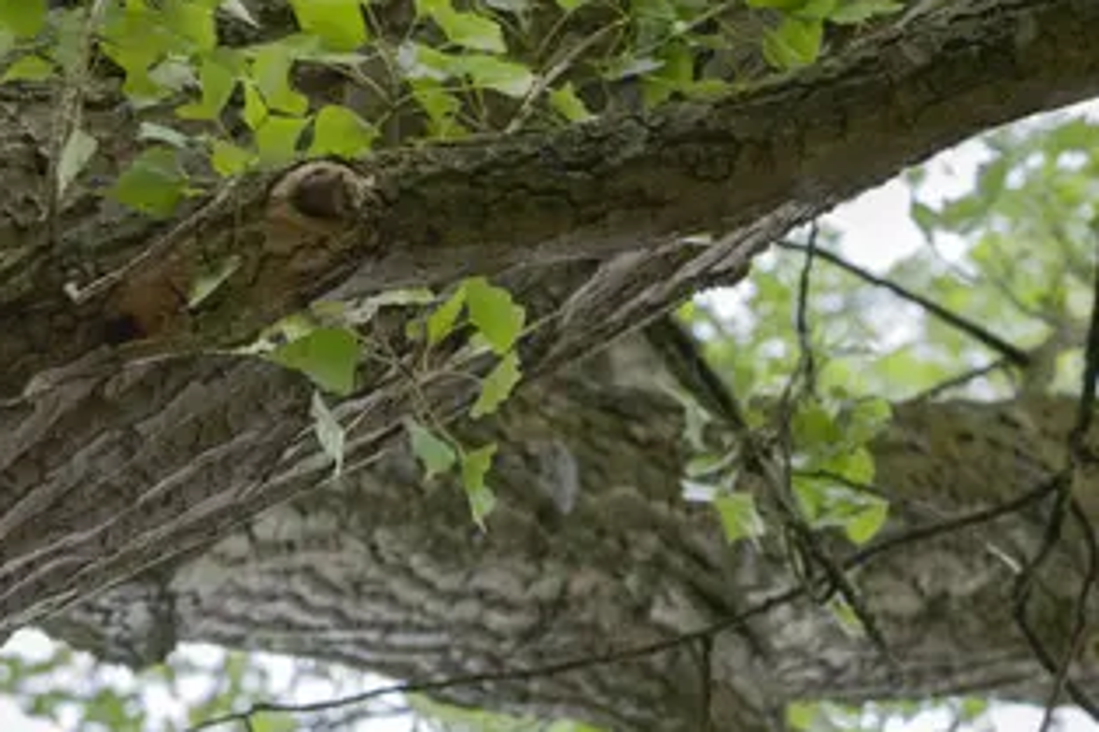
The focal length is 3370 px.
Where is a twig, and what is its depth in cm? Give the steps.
Location: (925, 306)
Opposite edges: (782, 239), (1030, 358)
Apparent size = √((1030 - 782)² + (358 - 239)²) = 275 px
Physical size ≈ 26.0 cm
Depth = focal length × physical size / apparent size = 3370 × 26.0 / 275 = 318.6 cm
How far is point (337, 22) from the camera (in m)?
1.898
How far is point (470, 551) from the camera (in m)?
3.114
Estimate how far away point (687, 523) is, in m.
3.218
